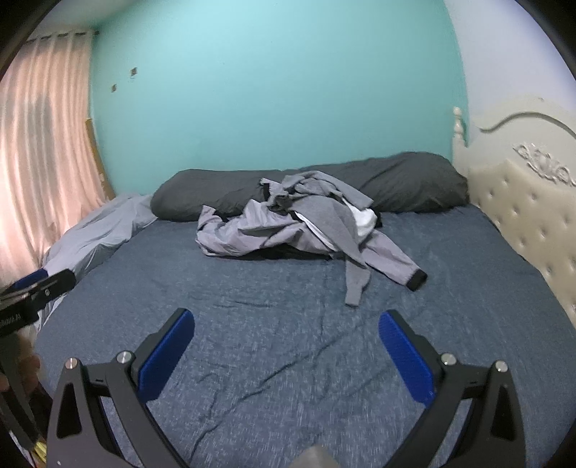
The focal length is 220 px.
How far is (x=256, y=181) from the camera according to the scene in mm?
1044

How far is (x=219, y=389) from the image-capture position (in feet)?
1.243

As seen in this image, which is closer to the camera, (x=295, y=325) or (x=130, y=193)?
(x=295, y=325)

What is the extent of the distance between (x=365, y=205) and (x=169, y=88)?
1.396 metres

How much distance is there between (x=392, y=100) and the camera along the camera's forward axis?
891 mm

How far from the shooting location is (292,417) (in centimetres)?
31.8

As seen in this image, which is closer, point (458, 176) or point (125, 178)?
point (458, 176)

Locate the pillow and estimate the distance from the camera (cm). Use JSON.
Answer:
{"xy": [407, 184], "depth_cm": 86.3}

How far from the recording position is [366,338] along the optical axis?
44.7 centimetres

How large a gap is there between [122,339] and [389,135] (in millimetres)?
1452

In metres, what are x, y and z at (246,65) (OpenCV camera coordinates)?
(-0.228, -1.020, 0.915)

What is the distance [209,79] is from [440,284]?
59.03 inches

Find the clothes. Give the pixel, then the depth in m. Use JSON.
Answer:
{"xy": [299, 223], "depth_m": 0.721}

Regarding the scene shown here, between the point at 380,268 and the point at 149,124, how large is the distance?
1.635m

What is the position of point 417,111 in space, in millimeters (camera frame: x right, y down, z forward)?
(713, -745, 885)

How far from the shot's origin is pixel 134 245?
0.955 m

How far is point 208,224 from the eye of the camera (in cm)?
90.7

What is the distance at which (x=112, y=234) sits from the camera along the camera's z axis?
0.969 metres

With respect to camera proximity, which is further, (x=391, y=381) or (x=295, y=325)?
(x=295, y=325)

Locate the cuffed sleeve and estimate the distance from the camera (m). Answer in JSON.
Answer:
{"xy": [396, 266], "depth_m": 0.615}
